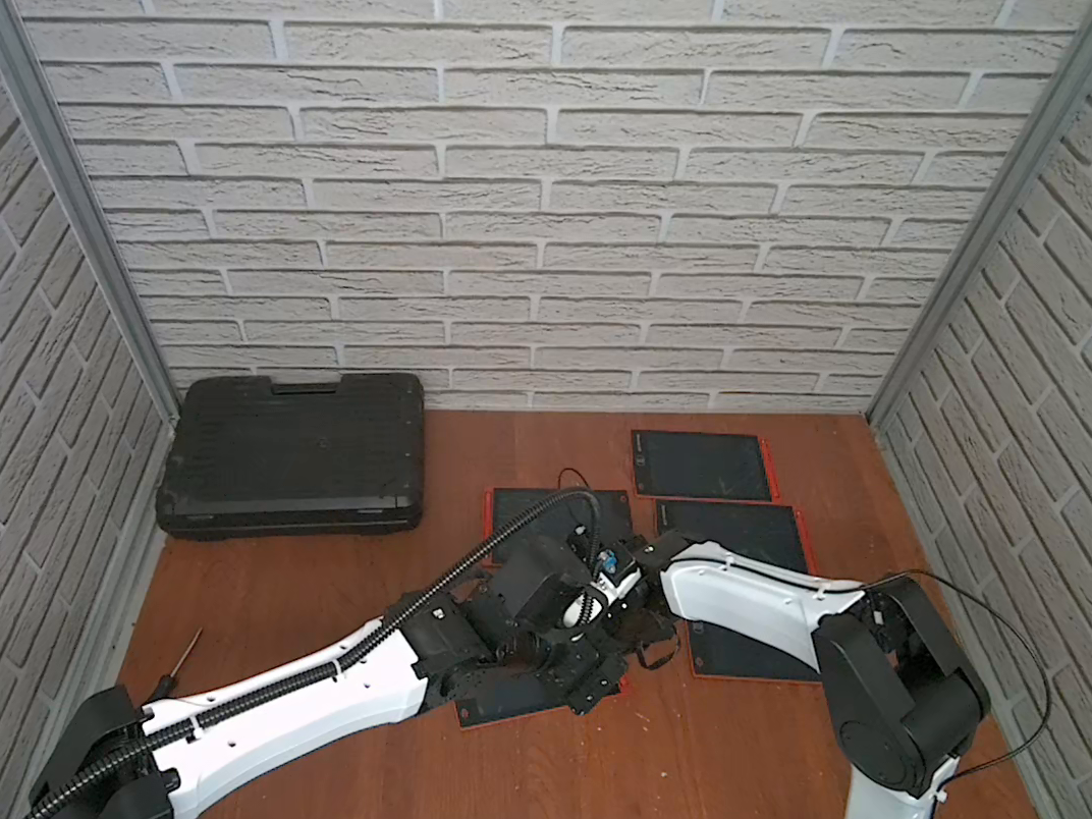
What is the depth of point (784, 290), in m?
1.096
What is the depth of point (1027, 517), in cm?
92.3
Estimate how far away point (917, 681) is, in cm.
52.6
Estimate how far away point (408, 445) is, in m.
1.107
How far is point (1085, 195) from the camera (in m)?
0.844
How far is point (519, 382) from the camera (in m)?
1.233
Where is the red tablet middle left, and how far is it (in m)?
(568, 539), 0.814 m
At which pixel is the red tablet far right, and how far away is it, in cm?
(704, 465), 116.1 cm
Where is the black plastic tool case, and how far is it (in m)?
(247, 455), 1.069 m
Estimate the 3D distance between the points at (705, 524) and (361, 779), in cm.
59.7
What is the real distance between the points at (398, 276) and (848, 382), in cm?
75.5
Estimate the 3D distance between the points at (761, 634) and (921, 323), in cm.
75.3
